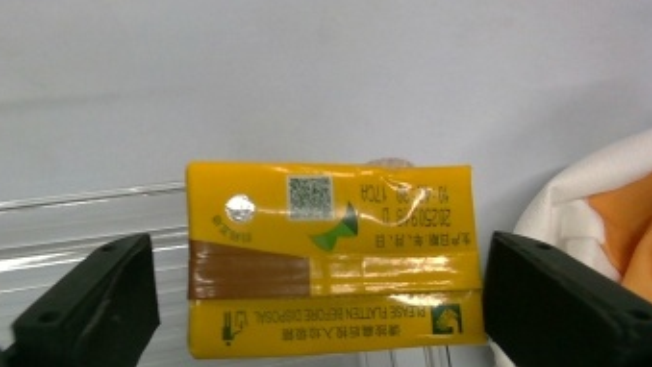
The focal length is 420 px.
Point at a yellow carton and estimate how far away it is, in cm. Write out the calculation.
Pixel: (333, 262)
Edge pixels: (190, 260), (478, 257)
Size in the image = sqrt((478 - 190)**2 + (260 - 257)**2) = 288 px
Physical size ~ 6.3 cm
Depth = focal length * physical size / size in the image = 420 * 6.3 / 288 = 9.2 cm
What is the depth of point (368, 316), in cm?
8.9
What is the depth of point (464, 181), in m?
0.094
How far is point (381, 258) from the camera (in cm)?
9.0
